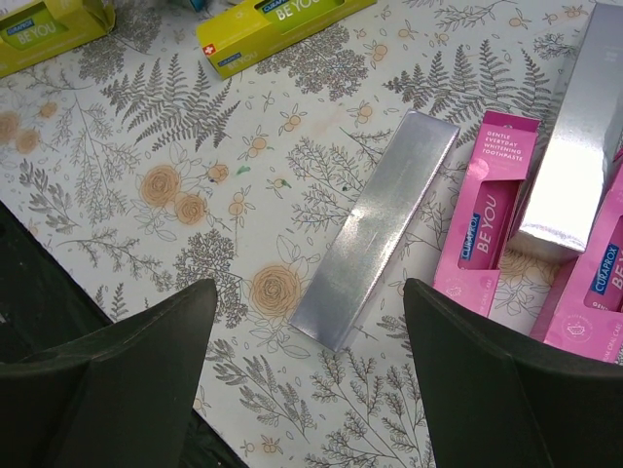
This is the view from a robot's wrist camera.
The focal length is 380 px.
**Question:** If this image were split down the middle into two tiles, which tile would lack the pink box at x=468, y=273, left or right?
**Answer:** left

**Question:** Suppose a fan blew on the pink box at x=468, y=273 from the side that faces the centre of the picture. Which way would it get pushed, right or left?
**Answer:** right

